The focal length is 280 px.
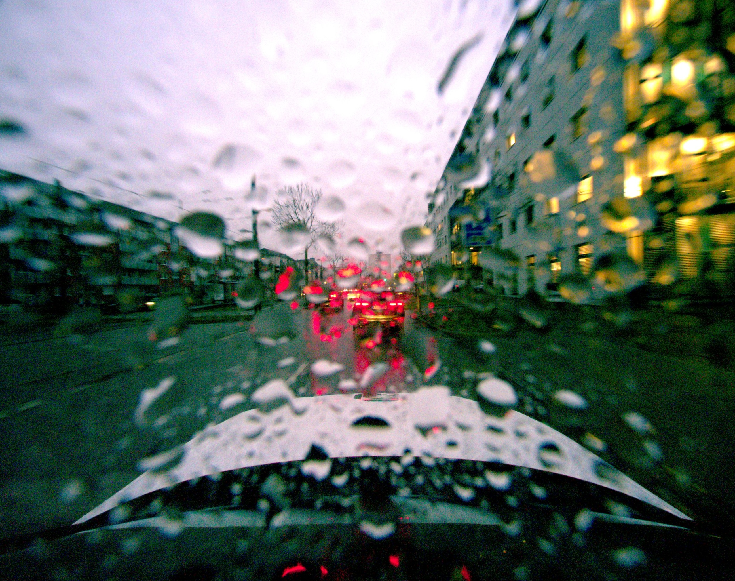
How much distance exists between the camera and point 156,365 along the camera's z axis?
6051 millimetres

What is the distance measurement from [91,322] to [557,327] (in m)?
21.8

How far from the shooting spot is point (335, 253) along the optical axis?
40.8 metres

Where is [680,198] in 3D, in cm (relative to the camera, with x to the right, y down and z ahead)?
(1349, -390, 1207)

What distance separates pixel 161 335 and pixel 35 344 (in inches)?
119

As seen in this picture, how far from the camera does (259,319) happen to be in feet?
47.6

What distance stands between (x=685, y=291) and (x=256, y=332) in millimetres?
18196

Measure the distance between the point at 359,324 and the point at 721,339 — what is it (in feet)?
28.2

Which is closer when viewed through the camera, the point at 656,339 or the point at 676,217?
the point at 656,339

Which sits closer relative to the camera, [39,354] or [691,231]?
[39,354]

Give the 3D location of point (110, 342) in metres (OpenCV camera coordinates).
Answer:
(-7.90, 1.61, 8.28)

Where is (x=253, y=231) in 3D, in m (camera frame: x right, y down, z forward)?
(-6.81, -3.25, 15.77)

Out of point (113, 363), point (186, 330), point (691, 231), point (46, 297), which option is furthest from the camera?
point (46, 297)

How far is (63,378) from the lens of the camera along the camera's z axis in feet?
16.7

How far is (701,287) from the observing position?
12.0 m

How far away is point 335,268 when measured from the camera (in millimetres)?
40574

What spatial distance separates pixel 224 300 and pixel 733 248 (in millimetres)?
37456

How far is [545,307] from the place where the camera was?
1332cm

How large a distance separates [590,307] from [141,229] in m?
64.8

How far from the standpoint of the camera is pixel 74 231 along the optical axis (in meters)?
37.4

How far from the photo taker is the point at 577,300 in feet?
49.5

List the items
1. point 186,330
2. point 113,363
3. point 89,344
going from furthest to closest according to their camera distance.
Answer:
point 186,330
point 89,344
point 113,363

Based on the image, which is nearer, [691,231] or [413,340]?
[413,340]
